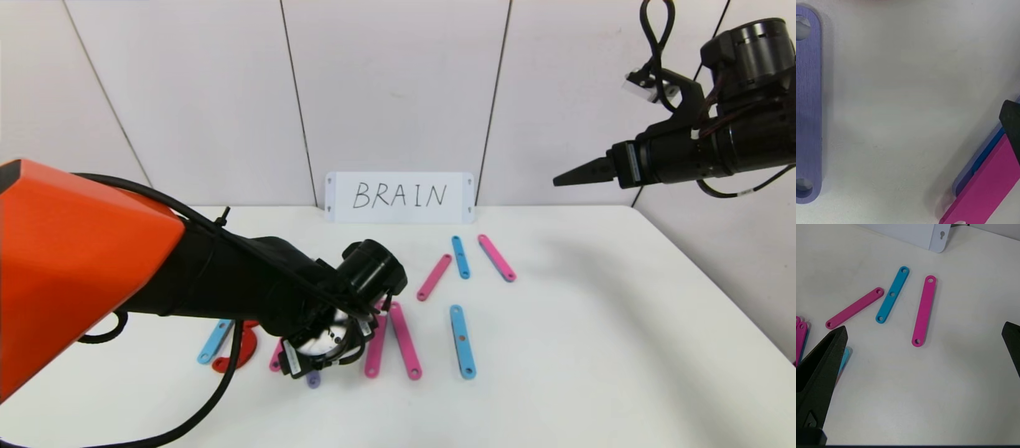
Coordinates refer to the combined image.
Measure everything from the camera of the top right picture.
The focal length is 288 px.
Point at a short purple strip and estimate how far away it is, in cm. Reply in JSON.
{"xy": [800, 106], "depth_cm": 12.6}
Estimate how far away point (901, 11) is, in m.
0.125
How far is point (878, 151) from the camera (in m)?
0.141
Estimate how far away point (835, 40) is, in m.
0.125
